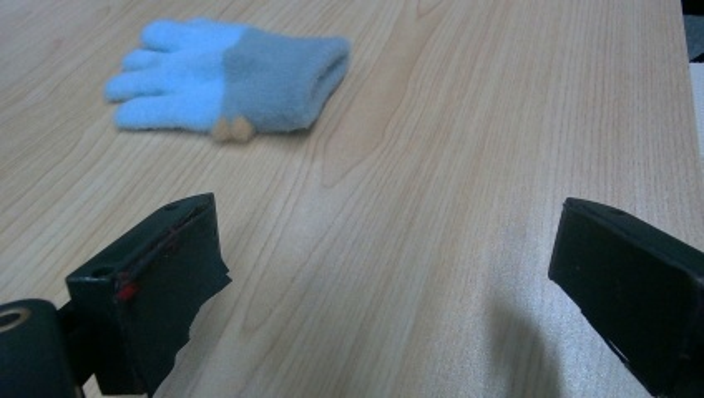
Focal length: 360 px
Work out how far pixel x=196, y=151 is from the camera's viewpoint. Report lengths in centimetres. Its depth is about 16.1cm.
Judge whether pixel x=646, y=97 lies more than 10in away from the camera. no
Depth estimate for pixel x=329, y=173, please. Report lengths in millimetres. Approximately 146mm.
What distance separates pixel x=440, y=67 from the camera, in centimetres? 17.8cm from the camera.
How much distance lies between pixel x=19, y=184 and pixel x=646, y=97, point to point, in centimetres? Close to 27.8cm.
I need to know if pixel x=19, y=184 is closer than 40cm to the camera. yes
